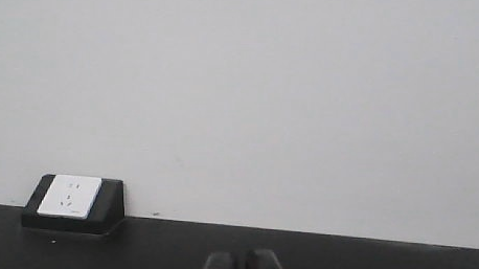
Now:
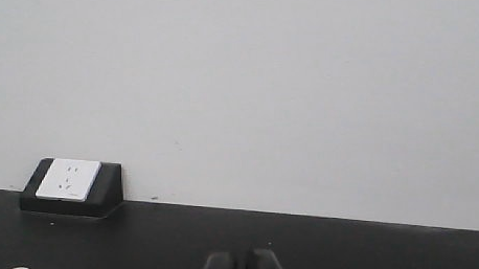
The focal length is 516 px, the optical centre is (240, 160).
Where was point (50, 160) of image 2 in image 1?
[52, 176]
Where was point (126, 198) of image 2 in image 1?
[127, 214]
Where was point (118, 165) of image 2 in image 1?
[120, 182]
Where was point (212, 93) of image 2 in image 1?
[213, 111]
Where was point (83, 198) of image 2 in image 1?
[84, 215]
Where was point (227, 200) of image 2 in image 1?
[228, 216]
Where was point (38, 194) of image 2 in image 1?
[39, 211]
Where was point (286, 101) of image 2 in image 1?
[286, 118]
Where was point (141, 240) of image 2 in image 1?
[142, 259]
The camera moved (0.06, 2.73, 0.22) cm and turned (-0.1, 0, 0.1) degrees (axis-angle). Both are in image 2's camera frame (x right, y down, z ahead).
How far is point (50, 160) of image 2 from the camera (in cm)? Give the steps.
In image 1: (52, 176)
Lens distortion: small
Corrected for the turn = (52, 176) rotated by (0.1, 0, -0.1) degrees = (52, 175)
Disparity in y = 175 - 160 = 15 px
Pixels from centre = 175 - 160 = 15 px
Depth = (focal length * move down - pixels from centre * move ahead) / disparity = (516 * 2.73 - 15 * 0.22) / 15 = (1408.68 - 3.3) / 15 = 1405.38 / 15 = 93.7 cm
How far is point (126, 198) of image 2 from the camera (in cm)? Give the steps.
In image 1: (127, 214)
Lens distortion: small
Corrected for the turn = (127, 214) rotated by (0.1, 0, -0.1) degrees = (127, 213)
Disparity in y = 213 - 198 = 15 px
Pixels from centre = 213 - 160 = 53 px
Depth = (focal length * move down - pixels from centre * move ahead) / disparity = (516 * 2.73 - 53 * 0.22) / 15 = (1408.68 - 11.66) / 15 = 1397.02 / 15 = 93.1 cm
